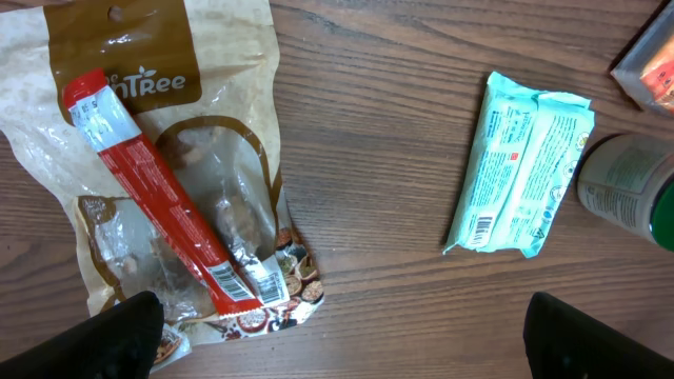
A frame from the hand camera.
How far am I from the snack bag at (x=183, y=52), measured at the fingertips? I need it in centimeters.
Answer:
15.8
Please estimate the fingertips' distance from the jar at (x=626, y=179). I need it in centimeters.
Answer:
24.1
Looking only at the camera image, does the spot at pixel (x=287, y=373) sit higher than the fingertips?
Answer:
no
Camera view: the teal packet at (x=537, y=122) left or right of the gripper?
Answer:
right
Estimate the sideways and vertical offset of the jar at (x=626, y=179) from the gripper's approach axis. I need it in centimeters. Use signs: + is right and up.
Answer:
(19.6, -2.2)
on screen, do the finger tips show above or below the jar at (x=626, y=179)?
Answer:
below
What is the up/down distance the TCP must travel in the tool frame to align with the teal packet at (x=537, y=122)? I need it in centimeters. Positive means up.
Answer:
1.5
